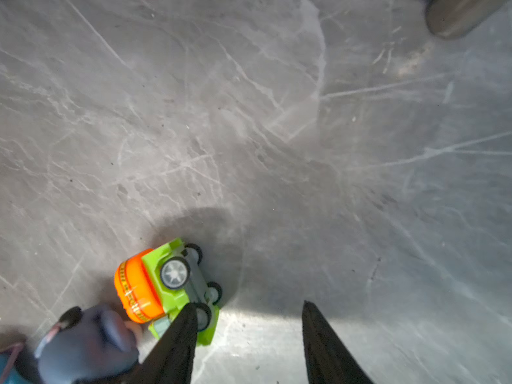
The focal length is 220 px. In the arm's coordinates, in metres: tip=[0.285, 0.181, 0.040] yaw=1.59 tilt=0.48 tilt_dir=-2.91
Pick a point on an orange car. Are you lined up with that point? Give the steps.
Orange car: at (161, 287)
Spot straight below the gripper: (253, 284)
Offset right in the picture ~ -0.040 m
Offset up in the picture ~ 0.009 m
Picture right, in the arm's axes = (cos(yaw), sin(yaw)) = (cos(1.59), sin(1.59)) = (-0.019, 1.000)
Picture up, in the arm's axes = (-sin(yaw), cos(yaw)) = (-1.000, -0.019)
Move = offset right * picture right + offset up * picture up = -0.040 * (-0.019, 1.000) + 0.009 * (-1.000, -0.019) = (-0.008, -0.040) m
Target = tip + move = (0.285, 0.181) + (-0.008, -0.040) = (0.277, 0.141) m
Length of the move = sqrt((-0.008)**2 + (-0.040)**2) = 0.041 m
Lined up (within 0.02 m)? 0.041 >= 0.02, so no
